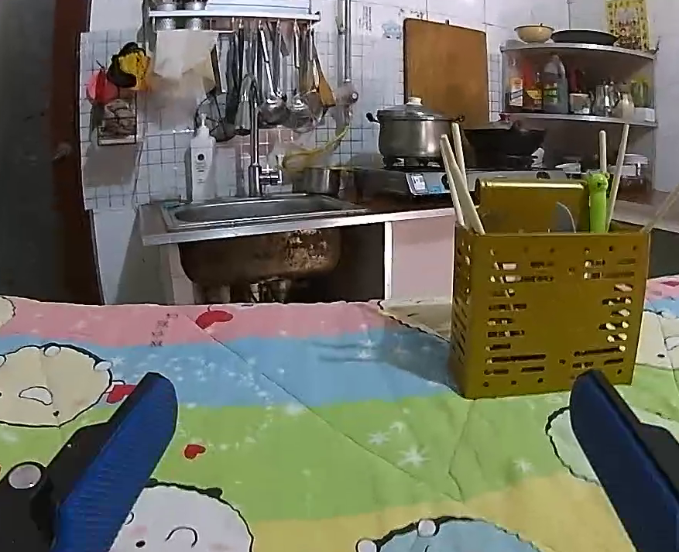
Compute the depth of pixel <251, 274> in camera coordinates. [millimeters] 1197 millimeters.
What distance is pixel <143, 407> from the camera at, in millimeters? 98 millimeters.
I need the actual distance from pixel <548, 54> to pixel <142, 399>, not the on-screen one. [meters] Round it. 2.25 meters.
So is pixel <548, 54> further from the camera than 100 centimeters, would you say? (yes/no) Yes.
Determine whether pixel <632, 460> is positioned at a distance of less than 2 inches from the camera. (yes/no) No.
